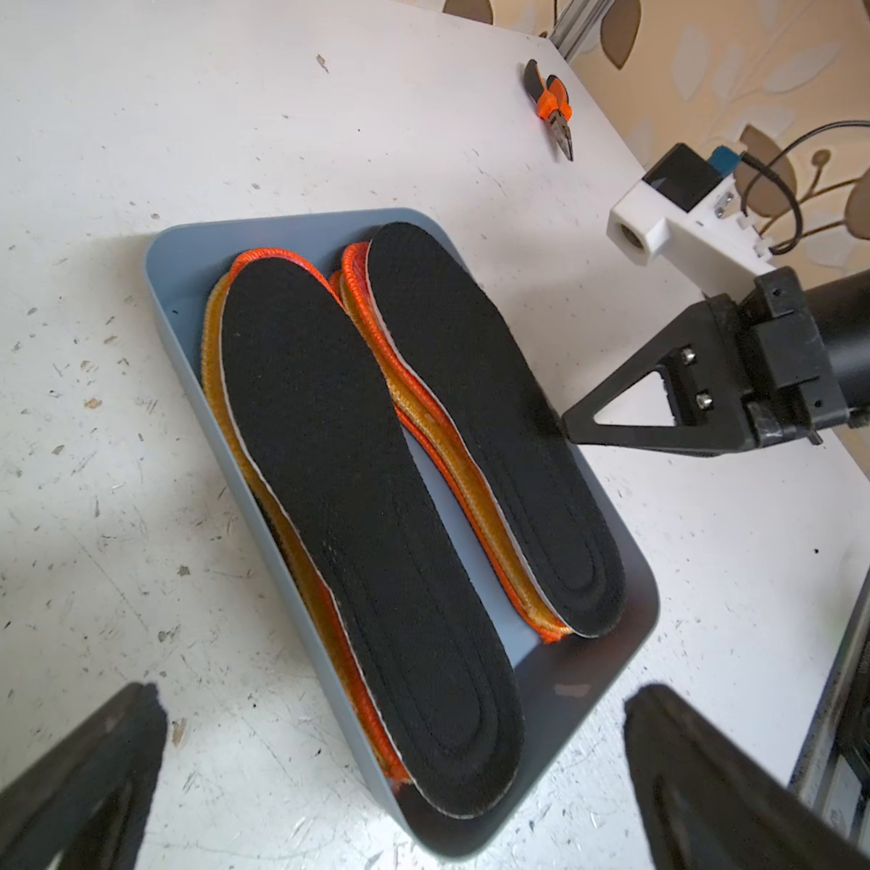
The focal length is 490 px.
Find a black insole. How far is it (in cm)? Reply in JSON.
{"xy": [306, 385], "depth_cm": 22.2}
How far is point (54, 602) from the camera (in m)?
0.178
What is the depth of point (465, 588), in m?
0.218
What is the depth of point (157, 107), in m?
0.300
